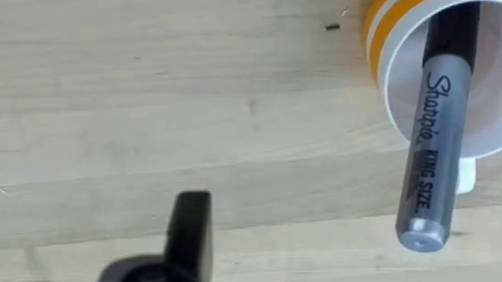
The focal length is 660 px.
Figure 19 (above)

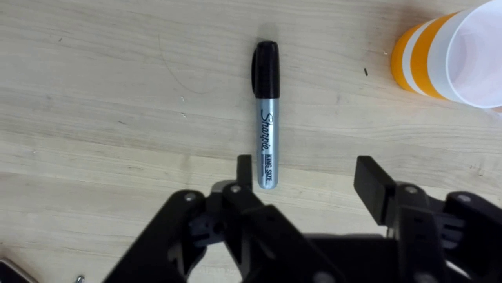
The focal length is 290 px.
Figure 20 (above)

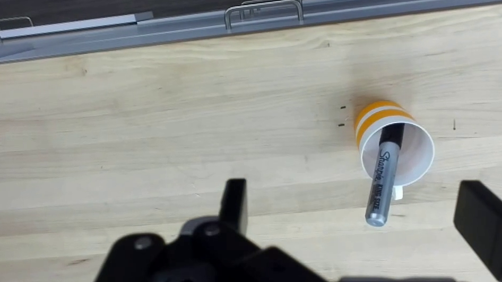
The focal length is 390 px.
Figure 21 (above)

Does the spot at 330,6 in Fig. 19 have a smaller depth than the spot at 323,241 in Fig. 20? no
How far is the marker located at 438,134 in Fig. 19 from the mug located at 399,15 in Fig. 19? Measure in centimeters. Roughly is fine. 6
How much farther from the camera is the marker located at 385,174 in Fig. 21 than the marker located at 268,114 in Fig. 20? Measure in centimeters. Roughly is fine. 11
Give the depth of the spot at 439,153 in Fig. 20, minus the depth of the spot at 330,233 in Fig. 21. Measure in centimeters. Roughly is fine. -22
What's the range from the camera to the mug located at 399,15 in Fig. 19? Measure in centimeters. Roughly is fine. 29
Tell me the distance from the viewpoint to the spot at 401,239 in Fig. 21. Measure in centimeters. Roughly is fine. 51
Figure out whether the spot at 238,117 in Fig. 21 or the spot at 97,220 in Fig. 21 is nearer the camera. spot at 238,117 in Fig. 21
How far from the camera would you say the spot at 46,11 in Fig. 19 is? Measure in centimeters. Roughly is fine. 35
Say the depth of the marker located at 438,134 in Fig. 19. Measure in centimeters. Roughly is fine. 27
